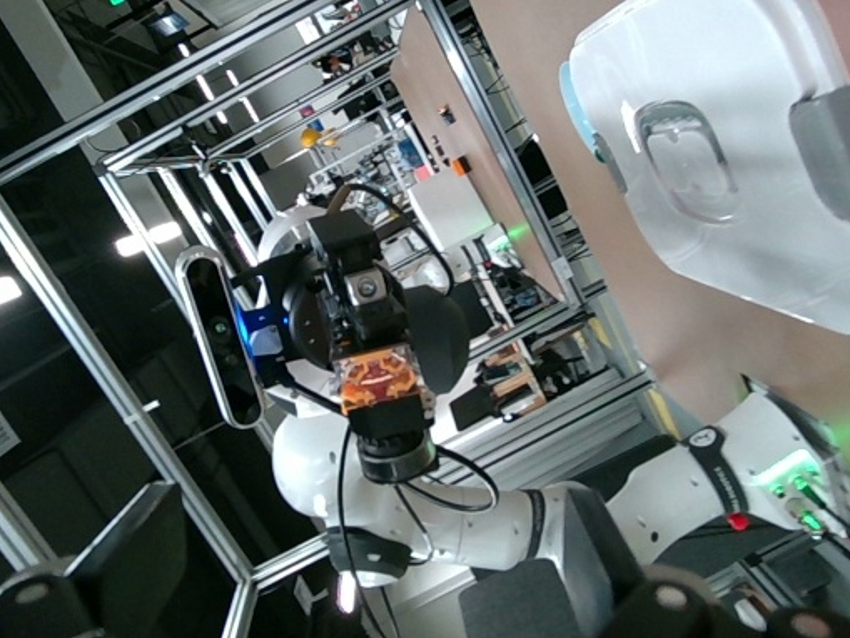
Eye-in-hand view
> What does the orange switch @ (379, 376) measure lengthwise? Use a full sentence.
Physically, the orange switch @ (379, 376) is about 37 mm in length.
> The orange switch @ (379, 376) width? Use a full sentence.
The span of the orange switch @ (379, 376) from edge to edge is 26 mm.
> Estimate how far from the lens the white lidded box @ (750, 146) is. Use a full sentence.
The distance from the camera to the white lidded box @ (750, 146) comes out to 378 mm.
> The white lidded box @ (750, 146) and the orange switch @ (379, 376): distance? Use a full sentence.
The distance separating the white lidded box @ (750, 146) and the orange switch @ (379, 376) is roughly 255 mm.
